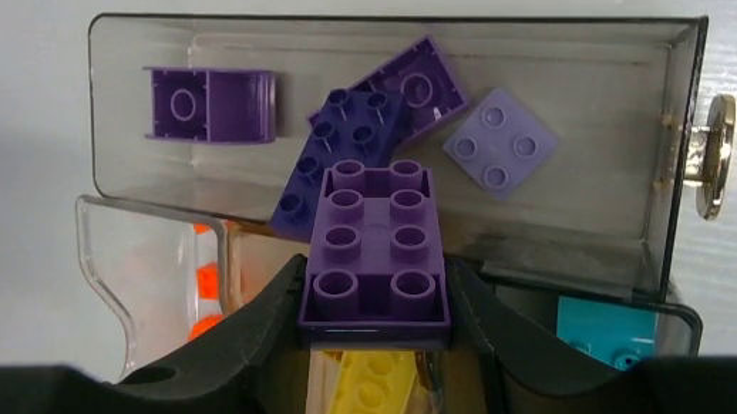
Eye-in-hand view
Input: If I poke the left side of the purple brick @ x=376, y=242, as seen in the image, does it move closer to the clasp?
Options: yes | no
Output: yes
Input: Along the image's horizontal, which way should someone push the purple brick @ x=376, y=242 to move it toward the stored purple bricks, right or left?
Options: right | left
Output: left
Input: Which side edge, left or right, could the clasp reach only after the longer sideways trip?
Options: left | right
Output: left
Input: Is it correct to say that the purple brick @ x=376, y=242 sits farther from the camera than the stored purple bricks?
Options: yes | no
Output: no
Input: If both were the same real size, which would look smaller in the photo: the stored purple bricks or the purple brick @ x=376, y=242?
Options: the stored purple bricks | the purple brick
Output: the stored purple bricks
